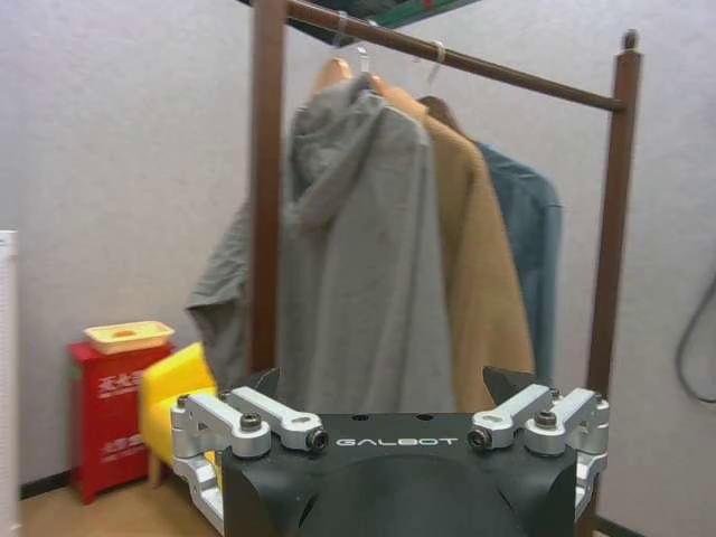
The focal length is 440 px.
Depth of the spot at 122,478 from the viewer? Approx. 1.744 m.
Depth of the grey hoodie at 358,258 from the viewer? Approx. 0.515 m.
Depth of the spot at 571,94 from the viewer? Approx. 0.814 m.
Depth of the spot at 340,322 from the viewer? Approx. 0.526 m.
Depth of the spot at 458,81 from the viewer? Approx. 2.084 m.
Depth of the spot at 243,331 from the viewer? Approx. 0.724 m.
